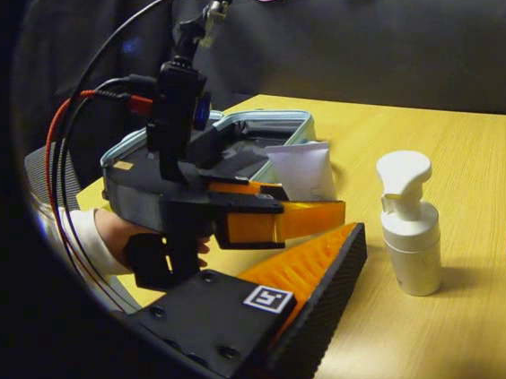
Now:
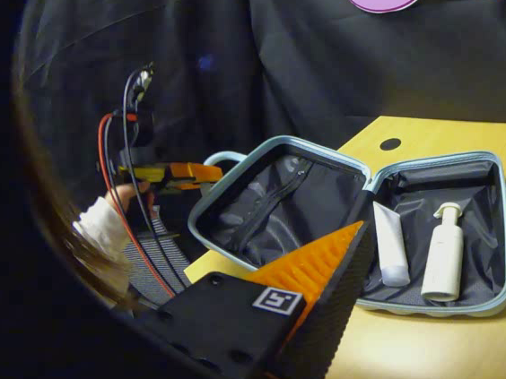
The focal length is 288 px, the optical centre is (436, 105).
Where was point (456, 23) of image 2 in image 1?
[317, 11]
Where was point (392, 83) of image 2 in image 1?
[268, 64]
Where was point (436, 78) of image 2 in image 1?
[297, 59]
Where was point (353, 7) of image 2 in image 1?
out of view
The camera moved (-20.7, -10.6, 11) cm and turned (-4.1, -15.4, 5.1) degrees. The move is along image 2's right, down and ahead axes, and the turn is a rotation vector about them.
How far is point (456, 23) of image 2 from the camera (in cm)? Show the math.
In image 1: (317, 11)
Lens distortion: too large to triangulate
Depth by eye ≈ 63.0 cm
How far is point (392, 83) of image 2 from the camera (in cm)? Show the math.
In image 1: (268, 64)
Lens distortion: too large to triangulate
Depth by eye ≈ 79.5 cm
